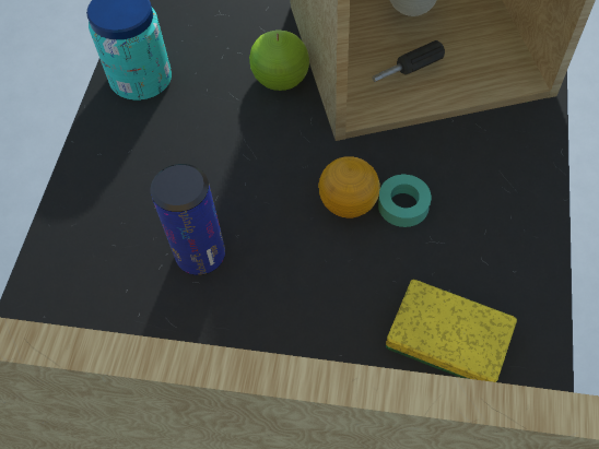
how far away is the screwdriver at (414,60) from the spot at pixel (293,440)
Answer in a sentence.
That's roughly 61.4 centimeters.
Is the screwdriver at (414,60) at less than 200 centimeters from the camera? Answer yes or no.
yes
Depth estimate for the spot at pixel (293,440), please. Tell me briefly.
Around 38.4 centimeters.
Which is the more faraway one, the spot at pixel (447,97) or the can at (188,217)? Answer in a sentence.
The spot at pixel (447,97) is farther.
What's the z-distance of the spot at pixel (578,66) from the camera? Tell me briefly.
213.0 centimeters or so.
